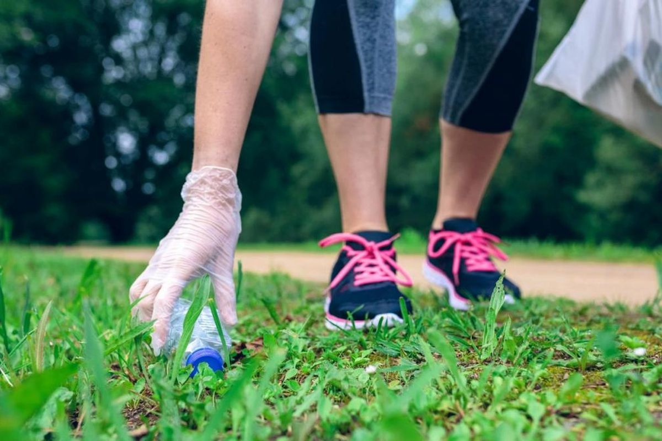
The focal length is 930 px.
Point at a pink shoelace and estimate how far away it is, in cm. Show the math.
Location: (367, 261)
Edges: (320, 242), (411, 279)
Size in the image = sqrt((411 - 320)^2 + (279 - 242)^2) = 98 px
Actual size: about 12.1 cm
Distance = focal length * actual size / size in the image = 930 * 12.1 / 98 = 114.8 cm
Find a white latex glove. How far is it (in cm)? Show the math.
Location: (194, 251)
Edges: (151, 347), (229, 171)
Size in the image = sqrt((229 - 151)^2 + (347 - 171)^2) = 193 px
Actual size: about 20.0 cm
Distance = focal length * actual size / size in the image = 930 * 20.0 / 193 = 96.4 cm
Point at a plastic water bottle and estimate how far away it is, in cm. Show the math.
Location: (199, 338)
Edges: (175, 304), (221, 370)
Size in the image = sqrt((221 - 175)^2 + (370 - 304)^2) = 80 px
Actual size: about 8.1 cm
Distance = focal length * actual size / size in the image = 930 * 8.1 / 80 = 94.2 cm
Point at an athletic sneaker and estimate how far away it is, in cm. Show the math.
Location: (364, 281)
Edges: (362, 327), (367, 231)
Size in the image = sqrt((367 - 362)^2 + (327 - 231)^2) = 96 px
Actual size: about 11.5 cm
Distance = focal length * actual size / size in the image = 930 * 11.5 / 96 = 111.4 cm
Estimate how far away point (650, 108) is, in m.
1.102
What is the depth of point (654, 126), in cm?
110.5
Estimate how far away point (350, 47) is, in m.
1.191
